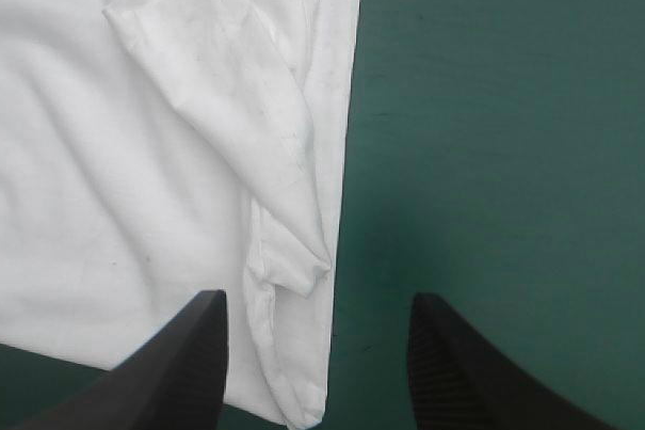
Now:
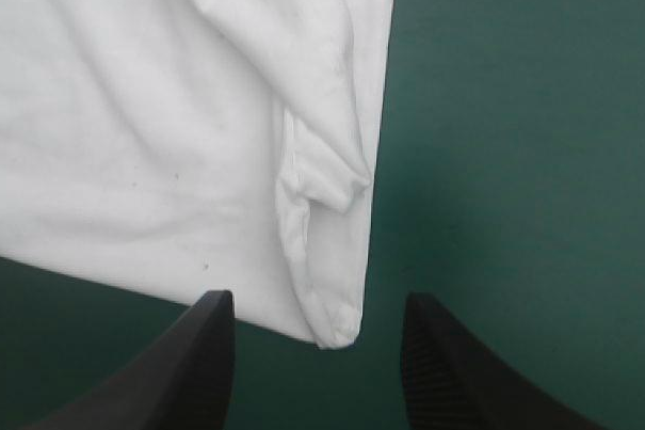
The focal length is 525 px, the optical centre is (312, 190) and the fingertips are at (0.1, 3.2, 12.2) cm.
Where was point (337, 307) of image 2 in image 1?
[304, 388]
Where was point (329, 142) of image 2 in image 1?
[292, 230]
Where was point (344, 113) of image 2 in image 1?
[306, 203]
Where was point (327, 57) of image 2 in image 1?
[290, 151]
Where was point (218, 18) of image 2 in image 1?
[189, 114]
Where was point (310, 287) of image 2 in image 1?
[278, 370]
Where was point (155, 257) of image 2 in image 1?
[131, 337]
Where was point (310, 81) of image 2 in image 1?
[274, 174]
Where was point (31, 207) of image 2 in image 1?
[12, 288]
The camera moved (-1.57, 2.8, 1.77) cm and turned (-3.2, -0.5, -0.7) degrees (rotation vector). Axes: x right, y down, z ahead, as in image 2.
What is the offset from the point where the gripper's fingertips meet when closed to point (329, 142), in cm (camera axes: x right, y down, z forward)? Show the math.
Match in image 1: (292, 230)
Lens distortion: small
With the camera's turn undone = (292, 230) rotated by (3.2, 0.5, 0.7) degrees = (296, 200)
Parallax in y = 200 - 142 = 58 px
Pixels from centre = 200 - 190 = 10 px
Depth = (focal length * move down - pixels from centre * move ahead) / parallax = (525 * 2.8 - 10 * 1.77) / 58 = (1470 - 17.7) / 58 = 1452.3 / 58 = 25.0 cm
Right of the camera = (x - centre x) * depth / focal length = (329 - 312) * 25.0 / 525 = 0.8 cm
Down from the camera = (y - centre y) * depth / focal length = (142 - 190) * 25.0 / 525 = -2.3 cm
Offset = (right, down, depth) - fingertips = (0.8, -2.3, 25.0) - (0.1, 3.2, 12.2) = (0.7, -5.5, 12.8) cm
Between the fingers? no
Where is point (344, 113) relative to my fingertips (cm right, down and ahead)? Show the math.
Match in image 1: (306, 203)
Lens distortion: small
With the camera's turn undone = (306, 203) rotated by (3.2, 0.5, 0.7) degrees = (311, 174)
Parallax in y = 174 - 113 = 61 px
Pixels from centre = 174 - 190 = -16 px
Depth = (focal length * move down - pixels from centre * move ahead) / parallax = (525 * 2.8 - (-16) * 1.77) / 61 = (1470 - (-28.32)) / 61 = 1498.32 / 61 = 24.6 cm
Right of the camera = (x - centre x) * depth / focal length = (344 - 312) * 24.6 / 525 = 1.5 cm
Down from the camera = (y - centre y) * depth / focal length = (113 - 190) * 24.6 / 525 = -3.6 cm
Offset = (right, down, depth) - fingertips = (1.5, -3.6, 24.6) - (0.1, 3.2, 12.2) = (1.4, -6.8, 12.4) cm
Between the fingers? no
